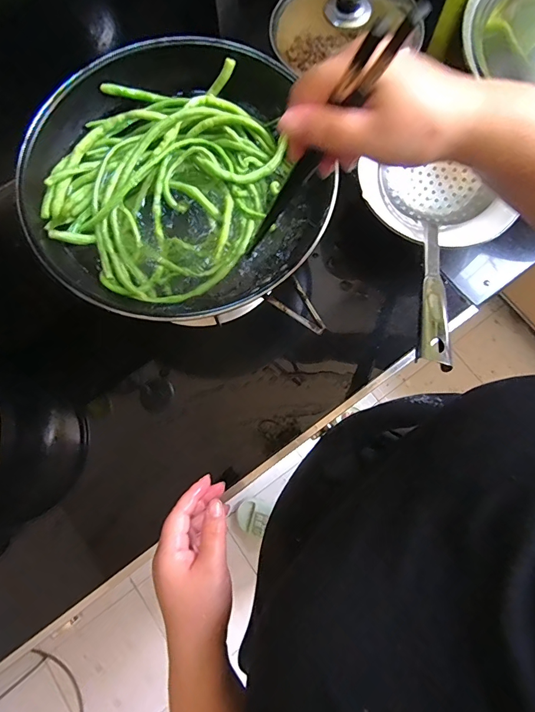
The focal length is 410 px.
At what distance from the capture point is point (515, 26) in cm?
49.9

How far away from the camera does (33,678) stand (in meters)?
1.123

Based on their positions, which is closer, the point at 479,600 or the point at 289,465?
the point at 479,600

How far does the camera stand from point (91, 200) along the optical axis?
1.440ft

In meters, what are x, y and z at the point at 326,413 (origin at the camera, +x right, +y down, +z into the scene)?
(0.072, 0.071, 0.502)

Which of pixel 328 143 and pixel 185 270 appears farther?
pixel 185 270

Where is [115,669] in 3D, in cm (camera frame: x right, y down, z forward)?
(-43.3, 88.9, 116.7)

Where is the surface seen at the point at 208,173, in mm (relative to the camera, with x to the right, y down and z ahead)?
(-65, -201, 445)

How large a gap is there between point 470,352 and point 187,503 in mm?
1262

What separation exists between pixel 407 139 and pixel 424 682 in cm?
26.4

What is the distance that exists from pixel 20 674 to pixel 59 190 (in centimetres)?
131.5

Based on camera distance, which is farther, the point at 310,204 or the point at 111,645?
the point at 111,645

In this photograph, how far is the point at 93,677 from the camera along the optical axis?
1.151 meters

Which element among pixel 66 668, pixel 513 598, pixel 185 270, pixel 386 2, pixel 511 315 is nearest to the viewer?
pixel 513 598

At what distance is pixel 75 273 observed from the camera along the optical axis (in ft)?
1.340

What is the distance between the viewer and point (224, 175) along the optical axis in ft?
1.438

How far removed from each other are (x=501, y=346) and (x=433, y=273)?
3.690 feet

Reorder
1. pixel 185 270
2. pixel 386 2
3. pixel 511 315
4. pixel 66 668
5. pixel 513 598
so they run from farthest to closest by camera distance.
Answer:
1. pixel 511 315
2. pixel 66 668
3. pixel 386 2
4. pixel 185 270
5. pixel 513 598

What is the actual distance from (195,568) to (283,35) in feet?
2.099

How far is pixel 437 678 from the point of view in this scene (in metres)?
0.169

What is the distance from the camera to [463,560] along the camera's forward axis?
190 mm

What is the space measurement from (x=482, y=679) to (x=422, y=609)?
0.032m

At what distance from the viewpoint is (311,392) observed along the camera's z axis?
0.499 metres
